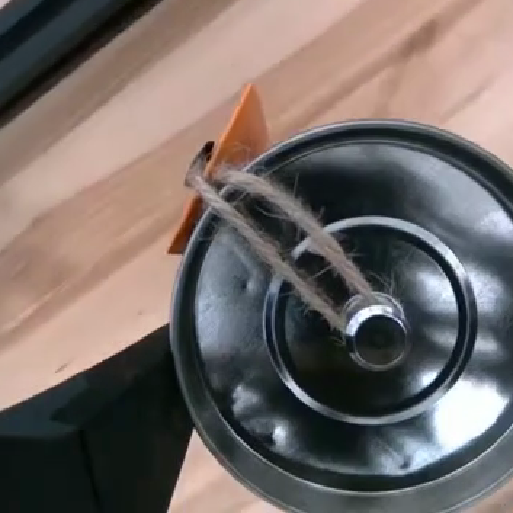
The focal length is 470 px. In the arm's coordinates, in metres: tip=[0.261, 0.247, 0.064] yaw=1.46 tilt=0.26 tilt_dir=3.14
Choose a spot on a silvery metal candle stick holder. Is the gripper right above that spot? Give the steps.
Silvery metal candle stick holder: at (374, 301)
Going straight down, the gripper lands at: (369, 338)
Error right in the image: about 0.000 m
Error up in the image: about 0.013 m
Image right, in the arm's axes = (cos(yaw), sin(yaw)) = (cos(1.46), sin(1.46)) = (0.111, 0.994)
Image up, in the arm's axes = (-sin(yaw), cos(yaw)) = (-0.994, 0.111)
Move = error right * image right + error up * image up = 0.000 * (0.111, 0.994) + 0.013 * (-0.994, 0.111) = (-0.013, 0.001) m
Target = tip + move = (0.261, 0.247) + (-0.013, 0.001) = (0.248, 0.248) m
Length of the move = sqrt((-0.013)^2 + 0.001^2) = 0.013 m
Lined up (within 0.02 m)? 0.013 < 0.02, so yes
